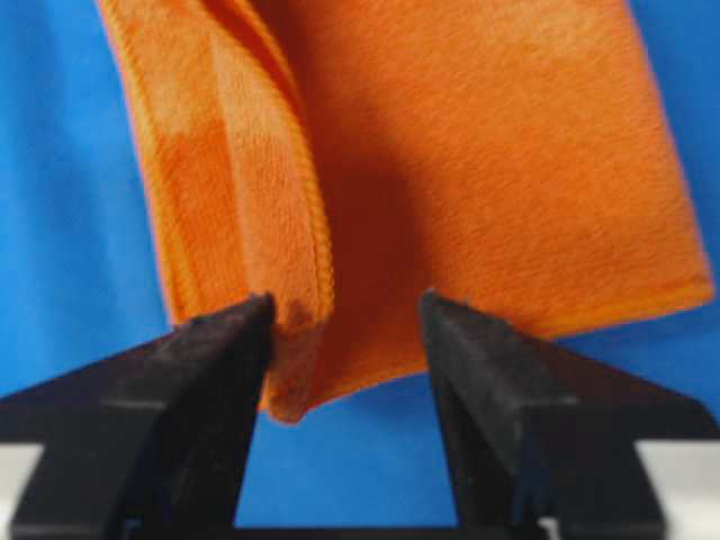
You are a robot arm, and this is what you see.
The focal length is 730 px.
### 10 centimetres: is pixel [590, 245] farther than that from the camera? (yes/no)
Yes

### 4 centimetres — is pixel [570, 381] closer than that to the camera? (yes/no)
No

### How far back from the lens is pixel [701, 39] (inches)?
Roughly 7.6 inches from the viewpoint.

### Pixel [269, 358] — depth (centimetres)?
I'd estimate 14.9 centimetres.

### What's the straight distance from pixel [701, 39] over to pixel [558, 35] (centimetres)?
Just about 3.9 centimetres.

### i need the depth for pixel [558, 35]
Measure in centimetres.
Estimated at 19.1 centimetres.

